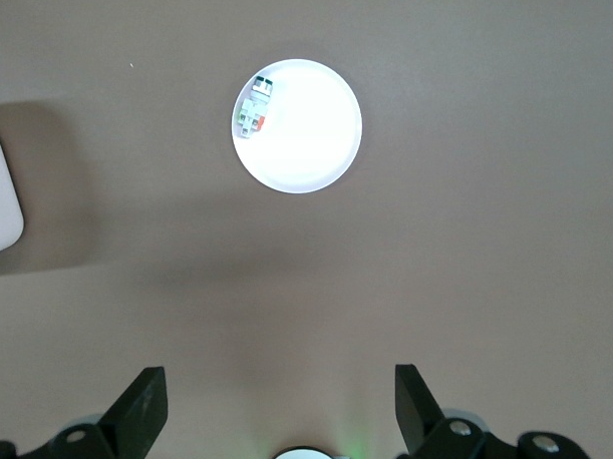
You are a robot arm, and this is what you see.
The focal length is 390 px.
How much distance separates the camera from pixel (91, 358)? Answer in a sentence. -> Along the camera's viewing axis, pixel (91, 358) is 66.2 centimeters out.
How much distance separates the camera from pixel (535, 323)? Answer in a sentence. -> Along the camera's viewing axis, pixel (535, 323) is 62.6 centimeters out.
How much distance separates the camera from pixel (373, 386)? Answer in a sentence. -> Along the camera's viewing axis, pixel (373, 386) is 66.2 centimeters out.
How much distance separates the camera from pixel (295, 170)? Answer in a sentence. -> Along the camera's viewing axis, pixel (295, 170) is 57.6 centimeters out.
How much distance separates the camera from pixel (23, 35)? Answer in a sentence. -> Along the camera's viewing axis, pixel (23, 35) is 54.2 centimeters out.
